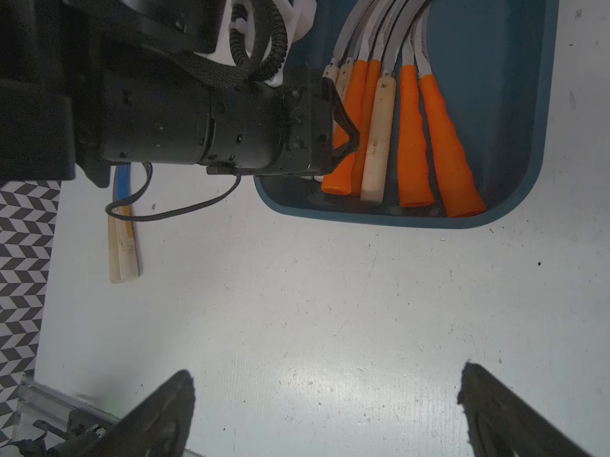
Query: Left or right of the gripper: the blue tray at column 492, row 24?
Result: Right
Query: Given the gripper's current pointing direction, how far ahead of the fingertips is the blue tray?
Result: 25.0 cm
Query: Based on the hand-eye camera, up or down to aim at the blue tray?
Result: Up
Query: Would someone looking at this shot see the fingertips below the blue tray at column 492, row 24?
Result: Yes
